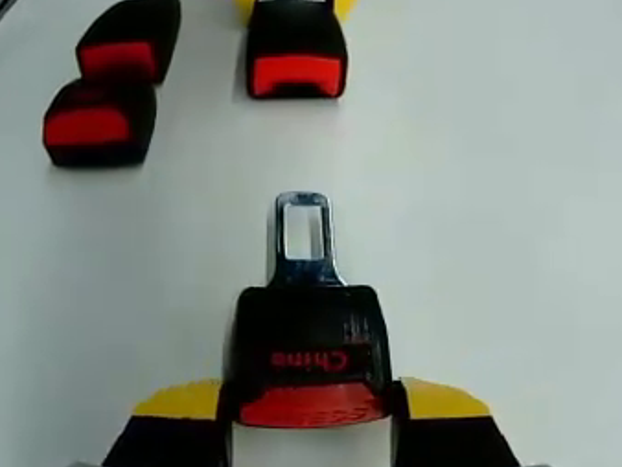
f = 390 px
Can you see whether the spot at pixel (118, 377) or the spot at pixel (407, 394) is farther from the camera?
=> the spot at pixel (118, 377)
So how far away from us is the spot at pixel (115, 232) in this picture (mm)?
=> 152 millimetres
Which sits closer to the camera, the spot at pixel (177, 383) or the spot at pixel (352, 76), in this frame?
=> the spot at pixel (177, 383)
how far apart the spot at pixel (352, 76) and the spot at pixel (92, 116)
Answer in mm.
=> 142 millimetres
Please tell me whether the spot at pixel (335, 434) or the spot at pixel (92, 116) is farther from the camera.
=> the spot at pixel (92, 116)
Between the spot at pixel (335, 434) and the spot at pixel (407, 394), what's the distance (mm)?
=> 41 millimetres
Based on this photo, what's the distance between the spot at pixel (115, 232) and the spot at pixel (177, 383) (mm)?
=> 70 millimetres
